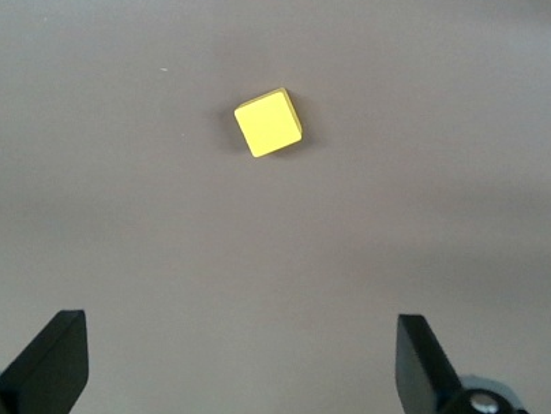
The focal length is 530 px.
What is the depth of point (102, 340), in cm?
60.1
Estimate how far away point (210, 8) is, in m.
0.524
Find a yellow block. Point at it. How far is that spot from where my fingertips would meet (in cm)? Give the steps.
Where the fingertips would meet: pixel (246, 327), depth ~ 16.4 cm
Yellow block: pixel (267, 119), depth ~ 49.3 cm
Ahead = object depth - fingertip depth = 49.3 - 16.4 = 32.9 cm
Right of the fingertips ~ -0.2 cm
Down from the fingertips ~ -7.4 cm
Straight-line distance = sqrt(ahead**2 + right**2 + down**2) = sqrt(32.9**2 + (-0.2)**2 + (-7.4)**2) = 33.7 cm
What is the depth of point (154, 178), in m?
0.561
